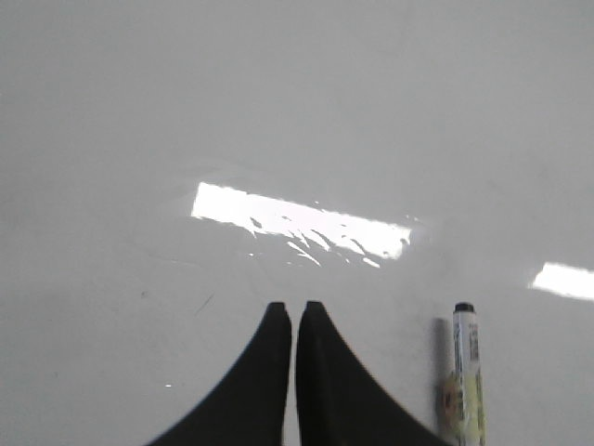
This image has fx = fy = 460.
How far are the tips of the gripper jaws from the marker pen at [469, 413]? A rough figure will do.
~9 in
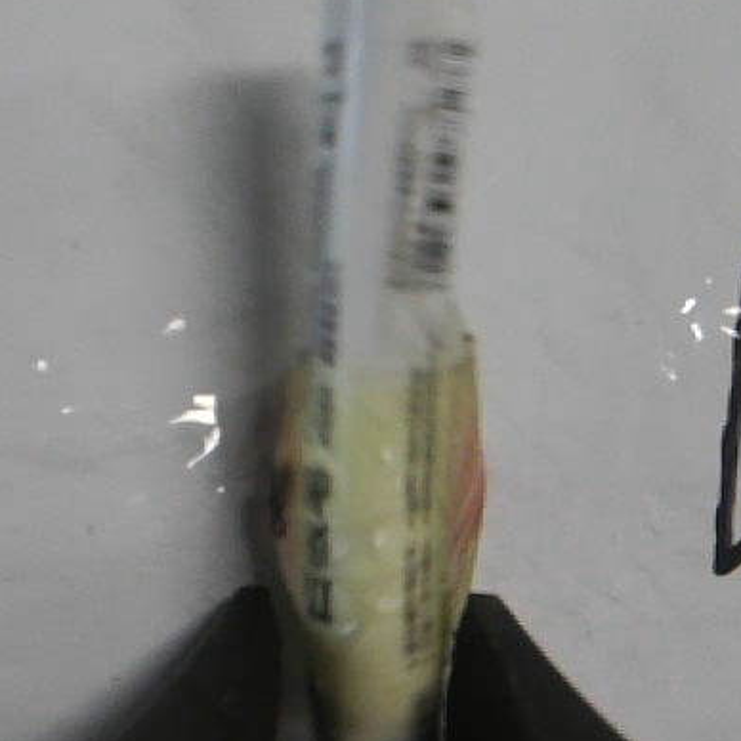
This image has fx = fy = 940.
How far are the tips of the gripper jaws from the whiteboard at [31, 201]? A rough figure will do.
~3 in
